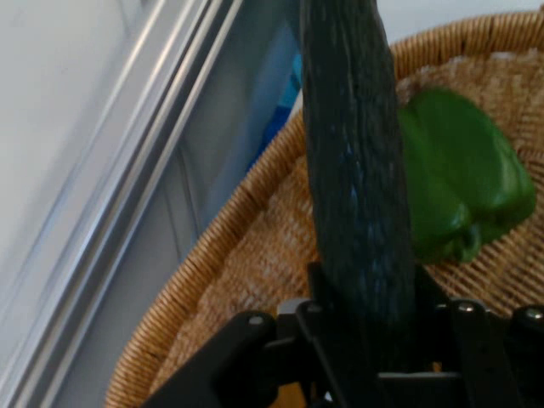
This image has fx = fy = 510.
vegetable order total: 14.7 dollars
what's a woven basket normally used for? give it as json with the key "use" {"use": "holding and carrying things"}
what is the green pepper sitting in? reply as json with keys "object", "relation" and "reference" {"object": "green pepper", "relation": "in", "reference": "wicker basket"}
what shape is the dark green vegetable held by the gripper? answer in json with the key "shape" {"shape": "long cylinder"}
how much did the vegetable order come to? the vegetable order came to 14.7 dollars.
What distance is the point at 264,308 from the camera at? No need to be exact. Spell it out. twenty-nine centimetres
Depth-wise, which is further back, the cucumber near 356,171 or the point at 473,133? the point at 473,133
